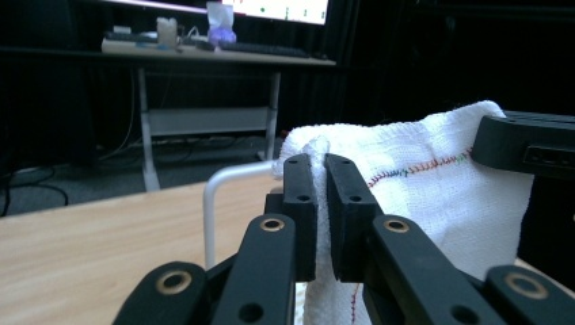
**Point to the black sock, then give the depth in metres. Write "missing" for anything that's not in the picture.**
missing

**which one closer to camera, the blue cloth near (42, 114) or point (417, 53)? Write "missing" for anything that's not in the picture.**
missing

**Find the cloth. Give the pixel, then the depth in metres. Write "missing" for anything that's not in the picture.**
(434, 183), 0.13 m

